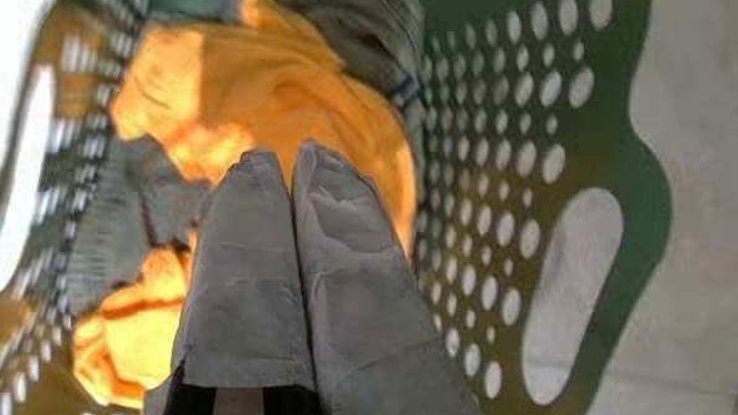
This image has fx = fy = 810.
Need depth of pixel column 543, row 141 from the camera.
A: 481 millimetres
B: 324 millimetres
A
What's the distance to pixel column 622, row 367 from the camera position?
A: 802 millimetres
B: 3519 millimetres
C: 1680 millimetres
A
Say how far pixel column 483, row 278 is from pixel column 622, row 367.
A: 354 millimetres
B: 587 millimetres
A
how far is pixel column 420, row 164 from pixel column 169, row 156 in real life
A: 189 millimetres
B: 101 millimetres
A
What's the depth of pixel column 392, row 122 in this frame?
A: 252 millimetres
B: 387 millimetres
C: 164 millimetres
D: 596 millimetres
D
